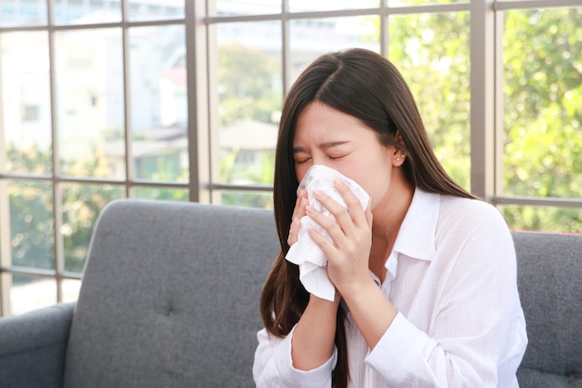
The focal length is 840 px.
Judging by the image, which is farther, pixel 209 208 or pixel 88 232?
pixel 88 232

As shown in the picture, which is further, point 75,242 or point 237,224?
point 75,242

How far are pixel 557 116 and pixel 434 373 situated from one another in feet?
14.6

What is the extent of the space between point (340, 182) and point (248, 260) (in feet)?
2.65

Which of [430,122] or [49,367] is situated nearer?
[49,367]

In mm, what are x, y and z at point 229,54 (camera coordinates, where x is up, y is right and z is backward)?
(921, -408, -5535)

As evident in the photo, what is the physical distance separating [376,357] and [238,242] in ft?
2.95

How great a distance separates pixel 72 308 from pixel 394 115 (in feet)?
4.63

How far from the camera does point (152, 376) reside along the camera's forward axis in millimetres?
2225

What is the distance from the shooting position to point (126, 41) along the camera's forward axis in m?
3.10

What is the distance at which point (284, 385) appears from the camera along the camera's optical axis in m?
1.56

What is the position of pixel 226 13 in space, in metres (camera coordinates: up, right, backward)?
(0.73, -0.26, -3.39)

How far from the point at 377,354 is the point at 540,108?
14.7ft

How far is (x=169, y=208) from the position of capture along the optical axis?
238 centimetres

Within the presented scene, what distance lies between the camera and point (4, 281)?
368 cm

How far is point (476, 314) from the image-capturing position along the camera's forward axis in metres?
1.36

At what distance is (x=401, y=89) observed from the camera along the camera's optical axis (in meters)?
1.46

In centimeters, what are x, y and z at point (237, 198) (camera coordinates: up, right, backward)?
(-3, -36, -564)

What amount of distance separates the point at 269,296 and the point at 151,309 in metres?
0.69

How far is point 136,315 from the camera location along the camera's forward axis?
230cm

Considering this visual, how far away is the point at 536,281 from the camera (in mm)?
1720

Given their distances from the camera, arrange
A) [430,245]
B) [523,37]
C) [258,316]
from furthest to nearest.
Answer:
[523,37], [258,316], [430,245]

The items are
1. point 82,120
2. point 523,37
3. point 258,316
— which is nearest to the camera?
point 258,316
